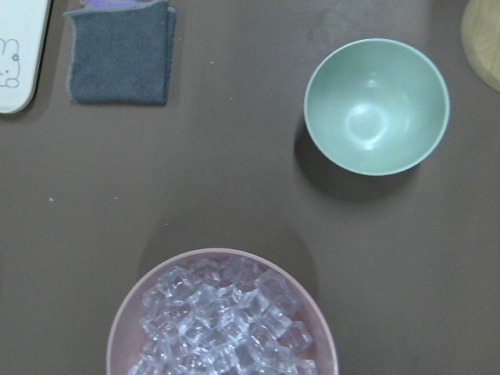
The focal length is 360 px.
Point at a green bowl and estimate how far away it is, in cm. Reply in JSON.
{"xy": [377, 101], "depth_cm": 39.0}
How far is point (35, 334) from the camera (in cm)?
42.7
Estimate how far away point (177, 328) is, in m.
0.347
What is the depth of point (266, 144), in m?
0.413
